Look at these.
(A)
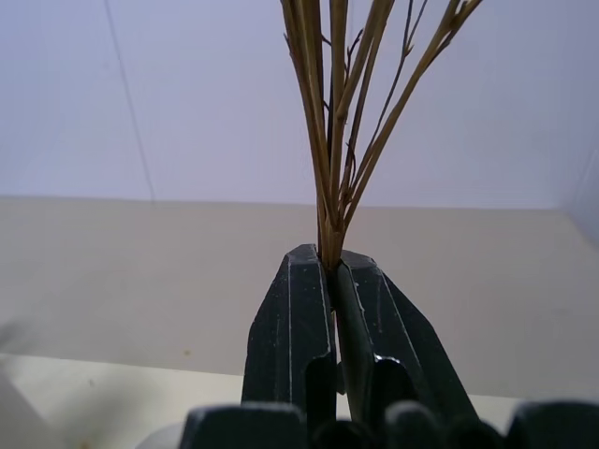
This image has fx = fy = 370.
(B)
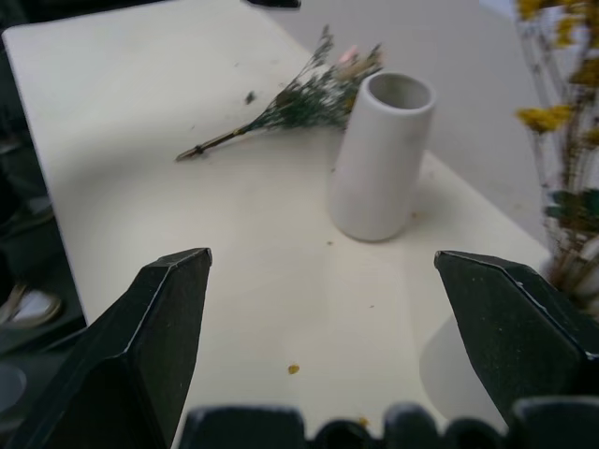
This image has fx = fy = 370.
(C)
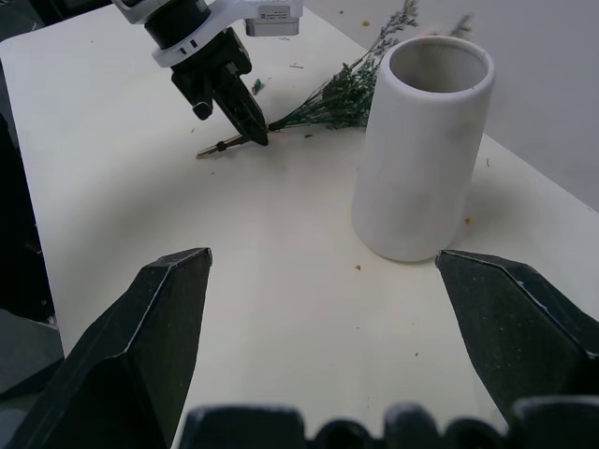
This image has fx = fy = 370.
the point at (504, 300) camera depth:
0.074 m
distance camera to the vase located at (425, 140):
0.213 m
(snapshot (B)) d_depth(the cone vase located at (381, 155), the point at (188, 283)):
0.214 m
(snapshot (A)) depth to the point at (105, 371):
0.385 m
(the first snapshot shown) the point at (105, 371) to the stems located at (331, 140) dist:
0.409 m
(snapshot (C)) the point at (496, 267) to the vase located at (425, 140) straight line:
0.151 m
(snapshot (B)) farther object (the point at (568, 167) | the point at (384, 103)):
the point at (384, 103)
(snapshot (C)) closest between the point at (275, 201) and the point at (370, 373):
the point at (370, 373)
